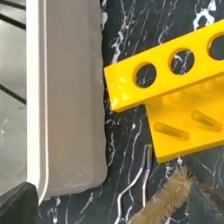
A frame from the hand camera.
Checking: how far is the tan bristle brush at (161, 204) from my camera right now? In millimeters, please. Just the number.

351

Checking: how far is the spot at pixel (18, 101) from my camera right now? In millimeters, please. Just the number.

490

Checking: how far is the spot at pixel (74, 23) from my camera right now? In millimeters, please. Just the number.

361

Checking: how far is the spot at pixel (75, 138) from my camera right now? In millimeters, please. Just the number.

336

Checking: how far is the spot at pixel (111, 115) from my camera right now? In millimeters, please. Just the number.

420

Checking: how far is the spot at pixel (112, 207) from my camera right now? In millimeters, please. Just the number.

400

